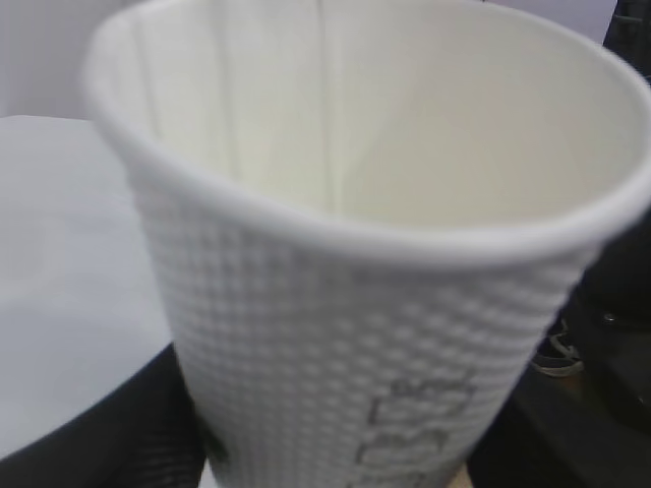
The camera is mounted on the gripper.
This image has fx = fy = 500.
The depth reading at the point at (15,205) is 41.5cm.
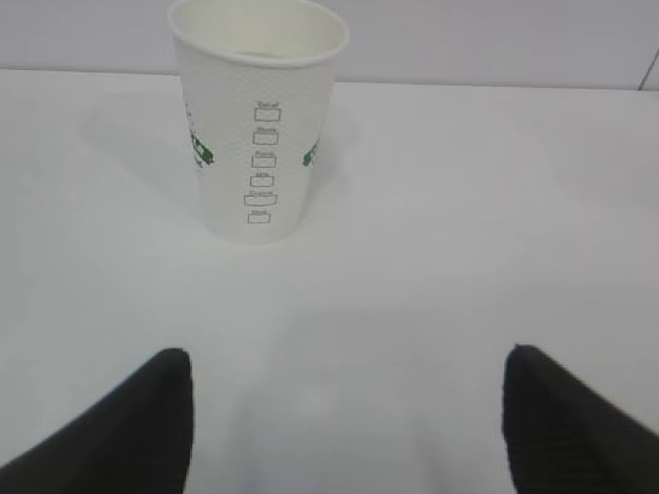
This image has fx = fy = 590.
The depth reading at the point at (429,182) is 42.6cm.
